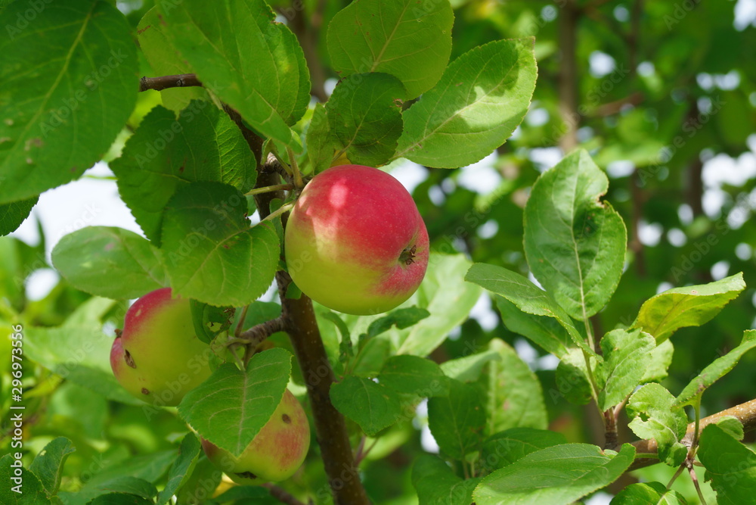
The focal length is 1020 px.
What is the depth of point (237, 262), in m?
0.411
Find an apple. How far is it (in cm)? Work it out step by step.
Location: (355, 241)
Opposite edges: (325, 169), (385, 310)
Apparent span = sqrt((385 - 325)**2 + (310 - 169)**2) = 153 px
True span ~ 6.4 cm
Distance = focal length * true span / apparent span = 1020 * 6.4 / 153 = 42.7 cm
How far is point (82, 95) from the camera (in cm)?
38.4
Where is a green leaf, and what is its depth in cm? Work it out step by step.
Location: (575, 236)
Opposite edges: (565, 157), (584, 318)
Apparent span = sqrt((584 - 565)**2 + (318 - 157)**2) = 162 px
True span ~ 8.3 cm
Distance = focal length * true span / apparent span = 1020 * 8.3 / 162 = 52.3 cm
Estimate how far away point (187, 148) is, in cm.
41.7
